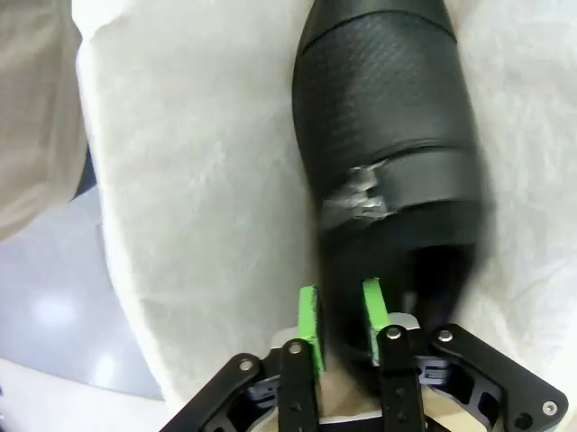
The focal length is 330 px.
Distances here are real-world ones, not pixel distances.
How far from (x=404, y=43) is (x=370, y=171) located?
56 mm

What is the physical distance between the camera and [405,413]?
7.2cm

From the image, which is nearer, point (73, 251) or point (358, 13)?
point (358, 13)

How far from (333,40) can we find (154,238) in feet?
0.355

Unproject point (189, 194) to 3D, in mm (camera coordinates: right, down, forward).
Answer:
(-40, -11, 127)

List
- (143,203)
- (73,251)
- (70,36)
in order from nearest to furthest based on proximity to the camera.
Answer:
(143,203) → (70,36) → (73,251)

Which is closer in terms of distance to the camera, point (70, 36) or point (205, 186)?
point (205, 186)

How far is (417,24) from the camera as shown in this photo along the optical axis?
0.376ft

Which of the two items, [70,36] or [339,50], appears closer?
[339,50]

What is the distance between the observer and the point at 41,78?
232 millimetres

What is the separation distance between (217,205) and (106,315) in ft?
5.408

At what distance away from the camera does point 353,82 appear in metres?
0.119

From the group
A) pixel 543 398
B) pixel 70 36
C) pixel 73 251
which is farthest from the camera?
pixel 73 251

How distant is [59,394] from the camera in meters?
1.700

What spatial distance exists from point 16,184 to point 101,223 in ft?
3.788

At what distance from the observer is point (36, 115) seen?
0.237 m

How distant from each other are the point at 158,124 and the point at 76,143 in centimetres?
28.2

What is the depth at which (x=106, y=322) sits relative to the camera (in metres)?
1.449

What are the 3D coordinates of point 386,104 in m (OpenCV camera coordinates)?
(0.036, -0.044, 0.115)

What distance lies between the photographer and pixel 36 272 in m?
1.382

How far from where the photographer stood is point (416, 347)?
3.87 inches

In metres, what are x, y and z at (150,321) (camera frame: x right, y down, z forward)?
(-0.056, 0.040, 0.119)

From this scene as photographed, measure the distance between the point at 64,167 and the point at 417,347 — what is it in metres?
0.375
